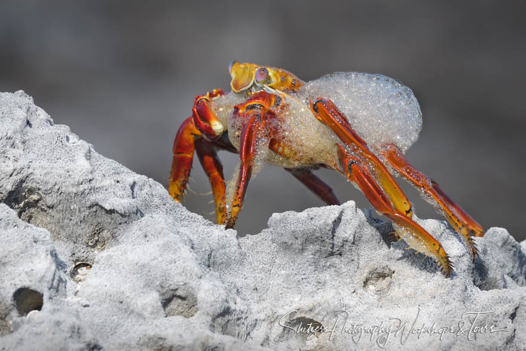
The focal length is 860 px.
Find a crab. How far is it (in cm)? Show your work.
Position in the image: (314, 142)
Edges: (192, 111), (482, 228)
Span in the image = √((482 - 192)² + (228 - 111)²) = 313 px
Physical span ≈ 10.5 cm
Distance from the camera = focal length × physical span / span in the image = 860 × 10.5 / 313 = 28.8 cm
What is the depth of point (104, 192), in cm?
22.9
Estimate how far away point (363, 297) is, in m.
0.238
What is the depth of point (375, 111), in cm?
28.6
